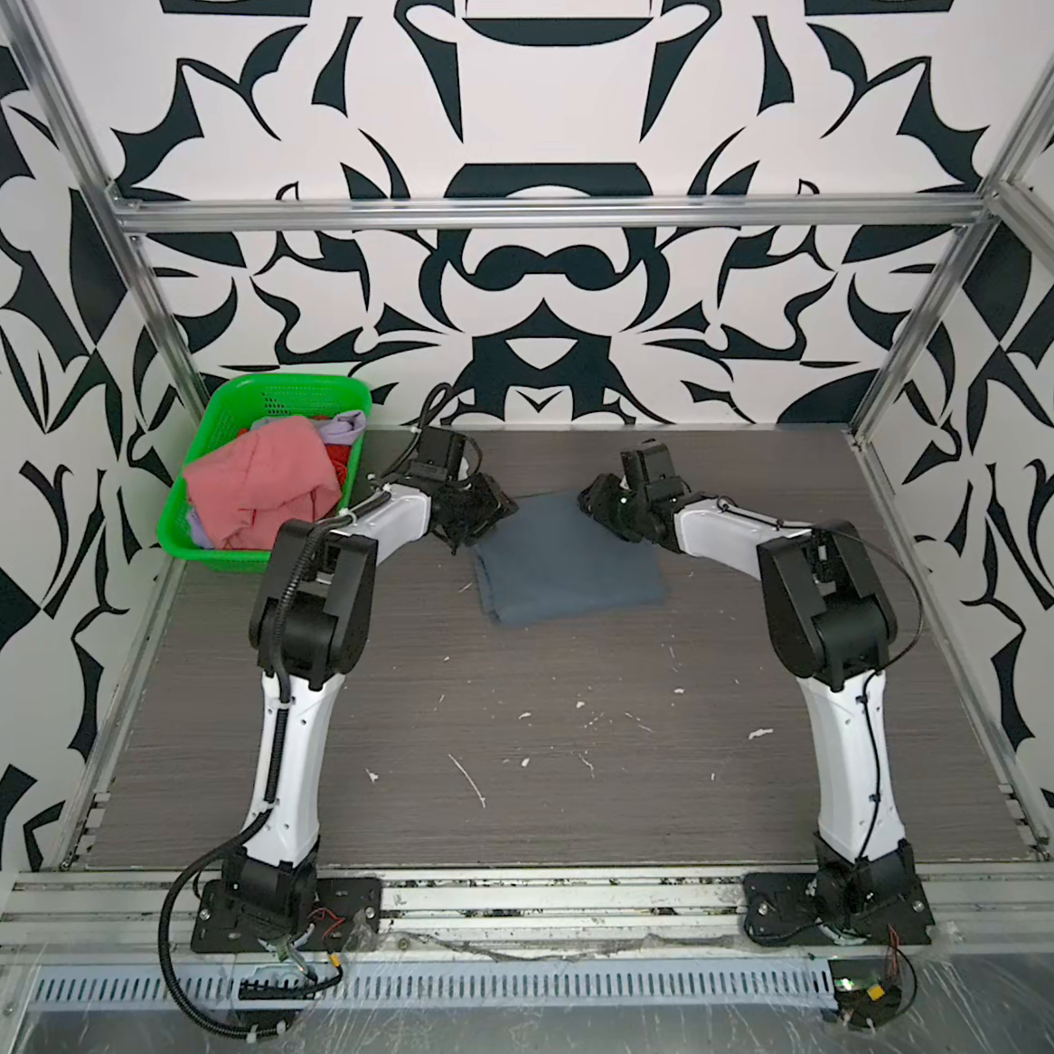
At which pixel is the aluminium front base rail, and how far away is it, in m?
(46, 913), 0.766 m
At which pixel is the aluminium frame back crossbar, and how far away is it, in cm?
(785, 203), 97.9 cm
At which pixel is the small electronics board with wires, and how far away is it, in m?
(863, 992), 0.713 m
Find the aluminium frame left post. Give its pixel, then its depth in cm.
(23, 20), 76.5 cm
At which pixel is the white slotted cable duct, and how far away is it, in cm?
(741, 979), 71.9 cm
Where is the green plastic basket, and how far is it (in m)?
(240, 400), 1.177 m
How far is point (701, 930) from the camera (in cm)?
74.5
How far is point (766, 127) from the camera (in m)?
0.882
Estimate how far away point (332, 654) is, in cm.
60.5
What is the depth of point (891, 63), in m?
0.826
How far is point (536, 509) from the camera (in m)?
1.057
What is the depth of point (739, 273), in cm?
105.1
